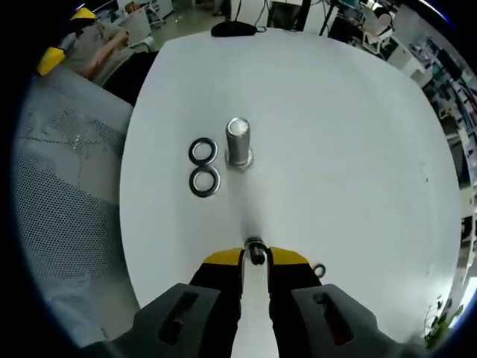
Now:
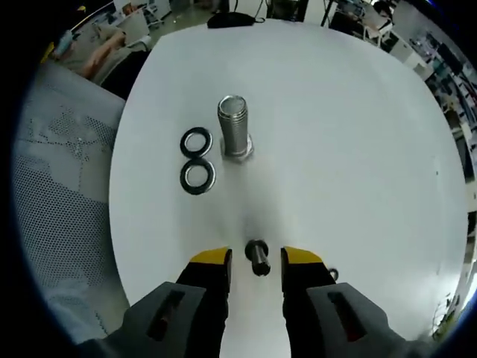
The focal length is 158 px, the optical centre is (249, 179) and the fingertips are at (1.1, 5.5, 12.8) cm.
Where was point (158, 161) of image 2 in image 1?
[167, 167]
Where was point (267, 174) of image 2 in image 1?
[265, 181]
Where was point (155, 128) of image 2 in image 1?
[164, 136]
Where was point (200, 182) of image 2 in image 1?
[207, 187]
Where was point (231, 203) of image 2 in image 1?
[234, 206]
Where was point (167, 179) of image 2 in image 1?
[175, 183]
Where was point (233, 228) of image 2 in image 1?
[236, 230]
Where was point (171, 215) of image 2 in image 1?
[179, 216]
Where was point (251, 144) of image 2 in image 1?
[251, 155]
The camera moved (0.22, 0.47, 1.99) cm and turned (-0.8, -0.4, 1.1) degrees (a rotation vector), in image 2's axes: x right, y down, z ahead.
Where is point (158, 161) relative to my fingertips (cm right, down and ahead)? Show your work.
In image 1: (167, 167)
Lens distortion: too large to triangulate
Depth by eye ≈ 14.8 cm
Right of the camera ≈ -9.8 cm
Down from the camera ≈ -1.9 cm
From the fingertips = (right, down, depth) − fingertips = (-9.8, -1.9, 14.8) − (1.1, 5.5, 12.8) = (-10.9, -7.4, 2.0) cm
Between the fingers? no
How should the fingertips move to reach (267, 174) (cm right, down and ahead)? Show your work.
In image 1: (265, 181)
Lens distortion: small
Corrected for the turn = (265, 181) rotated by (0.8, 0.4, -1.1) degrees = (266, 178)
Shift in y = 178 − 174 = 4 px, too small to triangulate
Depth by eye ≈ 14.6 cm
Right of the camera = (x − centre x) × depth ÷ focal length = (267 − 249) × 14.6 ÷ 158 = 1.7 cm
Down from the camera = (y − centre y) × depth ÷ focal length = (174 − 179) × 14.6 ÷ 158 = -0.5 cm
From the fingertips = (right, down, depth) − fingertips = (1.7, -0.5, 14.6) − (1.1, 5.5, 12.8) = (0.6, -6.0, 1.8) cm
Between the fingers? no
